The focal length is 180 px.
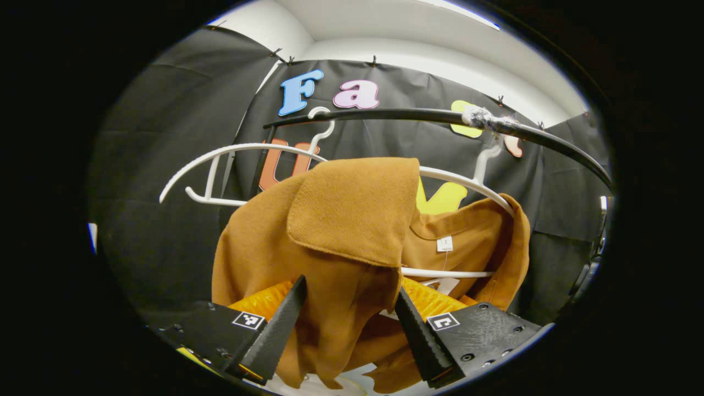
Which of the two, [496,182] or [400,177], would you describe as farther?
[496,182]

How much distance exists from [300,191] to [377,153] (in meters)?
0.646

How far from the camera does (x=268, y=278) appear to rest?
105 millimetres

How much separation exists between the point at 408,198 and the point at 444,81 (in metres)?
0.979

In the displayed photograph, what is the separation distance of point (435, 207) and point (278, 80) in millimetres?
1145

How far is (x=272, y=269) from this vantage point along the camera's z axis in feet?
0.347

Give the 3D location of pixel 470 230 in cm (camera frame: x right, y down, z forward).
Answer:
(11.7, 3.3, 14.2)

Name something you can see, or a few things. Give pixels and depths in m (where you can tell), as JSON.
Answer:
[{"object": "black rail", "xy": [418, 115], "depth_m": 0.152}, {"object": "white hanger", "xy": [451, 179]}, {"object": "brown shirt", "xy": [341, 231], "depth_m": 0.081}]

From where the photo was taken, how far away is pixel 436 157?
0.639 metres

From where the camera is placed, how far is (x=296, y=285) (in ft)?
0.327

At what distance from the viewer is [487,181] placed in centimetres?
59.4

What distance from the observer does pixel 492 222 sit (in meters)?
0.130

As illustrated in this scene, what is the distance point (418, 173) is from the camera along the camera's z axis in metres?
0.098

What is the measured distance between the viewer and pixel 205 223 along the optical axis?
63.9 cm

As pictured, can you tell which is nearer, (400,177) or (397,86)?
(400,177)

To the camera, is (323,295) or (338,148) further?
(338,148)

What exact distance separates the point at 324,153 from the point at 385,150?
0.261 metres

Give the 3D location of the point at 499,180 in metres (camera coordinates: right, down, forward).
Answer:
(0.670, -0.108, 0.581)
